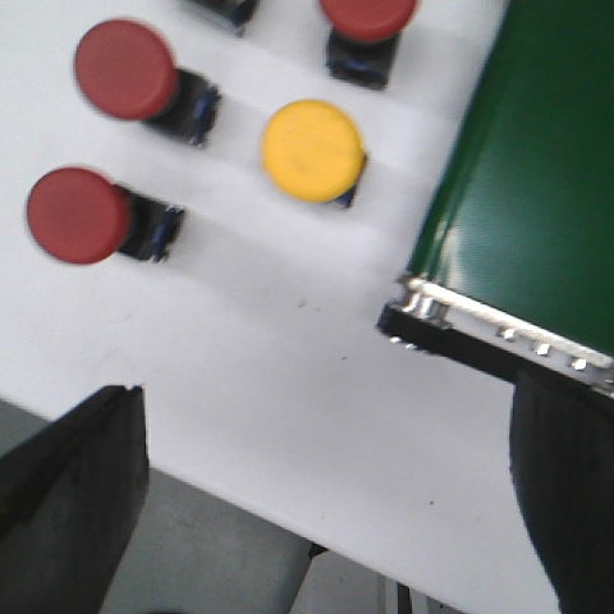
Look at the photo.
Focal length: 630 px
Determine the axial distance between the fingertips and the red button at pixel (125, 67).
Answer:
5.9 in
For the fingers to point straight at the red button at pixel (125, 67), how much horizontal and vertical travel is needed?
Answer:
2.8 in to the left, then 2.5 in up
